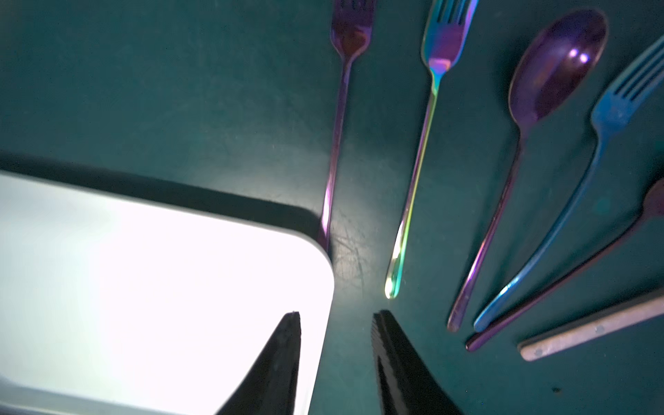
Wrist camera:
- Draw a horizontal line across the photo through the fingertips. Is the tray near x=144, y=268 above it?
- Yes
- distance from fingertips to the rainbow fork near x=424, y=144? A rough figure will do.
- 117mm
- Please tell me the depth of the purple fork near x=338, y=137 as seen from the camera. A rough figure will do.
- 151mm
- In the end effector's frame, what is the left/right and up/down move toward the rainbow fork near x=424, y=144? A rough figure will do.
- Right 55mm / up 52mm
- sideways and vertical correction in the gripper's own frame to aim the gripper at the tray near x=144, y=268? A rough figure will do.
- Left 151mm / down 36mm
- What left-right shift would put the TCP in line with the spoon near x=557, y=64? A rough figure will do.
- Right 114mm
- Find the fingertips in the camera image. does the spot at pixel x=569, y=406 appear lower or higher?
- Lower
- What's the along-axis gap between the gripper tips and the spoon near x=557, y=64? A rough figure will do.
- 79mm
